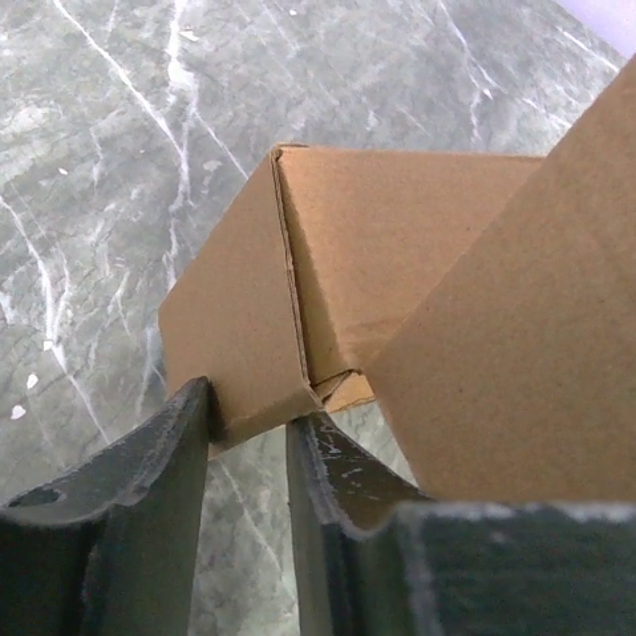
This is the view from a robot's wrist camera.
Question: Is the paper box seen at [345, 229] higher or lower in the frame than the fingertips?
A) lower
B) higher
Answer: B

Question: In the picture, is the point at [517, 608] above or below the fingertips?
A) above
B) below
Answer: B

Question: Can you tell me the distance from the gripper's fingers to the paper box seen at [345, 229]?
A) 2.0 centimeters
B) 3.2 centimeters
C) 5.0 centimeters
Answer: C

